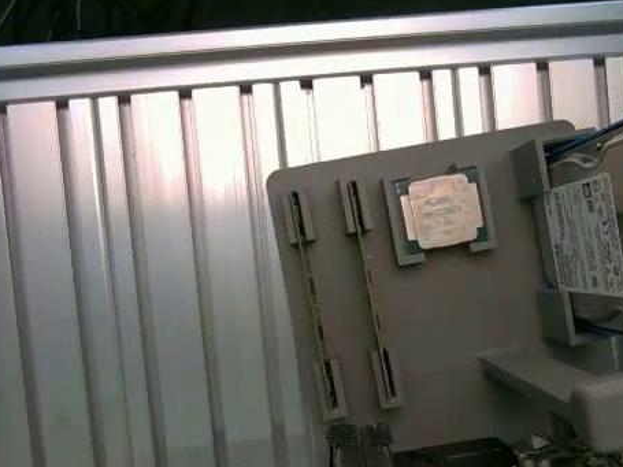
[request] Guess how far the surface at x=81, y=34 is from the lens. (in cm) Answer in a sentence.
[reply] The camera is 123.0 centimetres from the surface at x=81, y=34.
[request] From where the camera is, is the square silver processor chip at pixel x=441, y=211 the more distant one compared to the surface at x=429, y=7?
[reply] No
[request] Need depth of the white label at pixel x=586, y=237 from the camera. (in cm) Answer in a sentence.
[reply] The camera is 28.3 centimetres from the white label at pixel x=586, y=237.
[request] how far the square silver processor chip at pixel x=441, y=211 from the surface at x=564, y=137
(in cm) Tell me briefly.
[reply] About 8.3 centimetres.
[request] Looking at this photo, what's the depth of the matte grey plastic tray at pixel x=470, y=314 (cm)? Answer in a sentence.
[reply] I'd say 34.6 centimetres.
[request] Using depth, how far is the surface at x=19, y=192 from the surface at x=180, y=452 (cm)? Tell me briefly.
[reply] Close to 20.0 centimetres.
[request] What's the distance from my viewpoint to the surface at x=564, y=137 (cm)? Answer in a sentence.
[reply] Its depth is about 31.7 centimetres.
